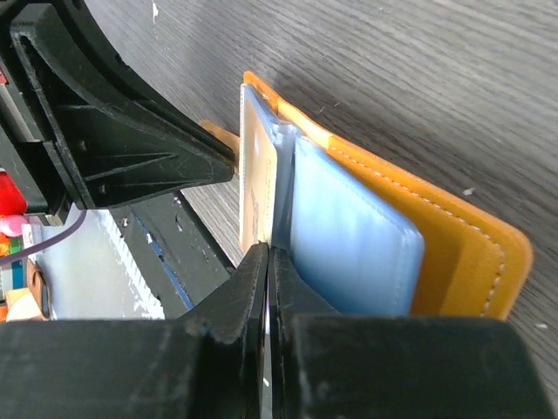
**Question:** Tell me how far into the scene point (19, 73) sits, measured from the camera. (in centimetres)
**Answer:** 14.4 centimetres

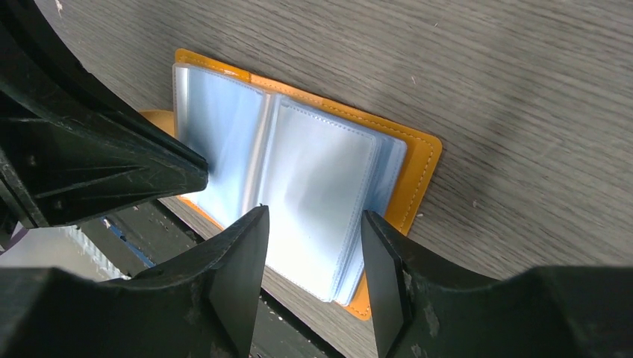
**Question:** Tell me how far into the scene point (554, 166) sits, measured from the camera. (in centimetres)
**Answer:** 11.6 centimetres

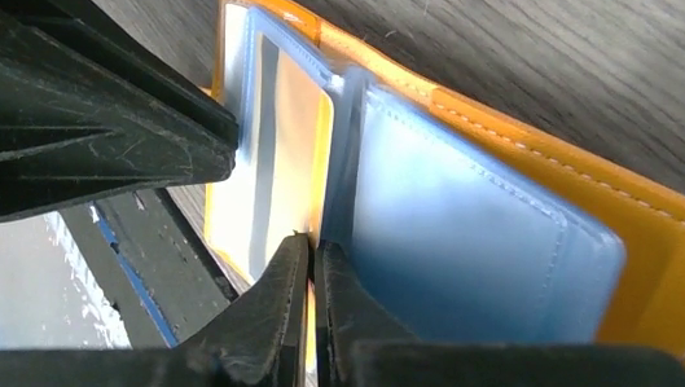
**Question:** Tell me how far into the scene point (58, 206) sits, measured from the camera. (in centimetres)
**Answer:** 16.7 centimetres

